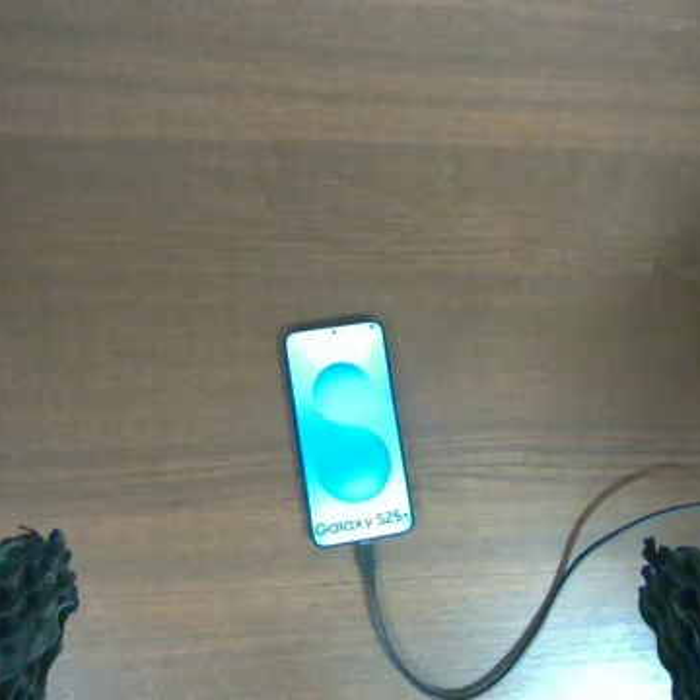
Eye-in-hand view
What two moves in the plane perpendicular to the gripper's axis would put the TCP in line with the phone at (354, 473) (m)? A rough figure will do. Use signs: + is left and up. +0.01, -0.21
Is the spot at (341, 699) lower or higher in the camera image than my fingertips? lower
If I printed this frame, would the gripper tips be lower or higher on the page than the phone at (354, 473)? lower
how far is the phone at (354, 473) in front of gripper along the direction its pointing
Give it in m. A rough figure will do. 0.30
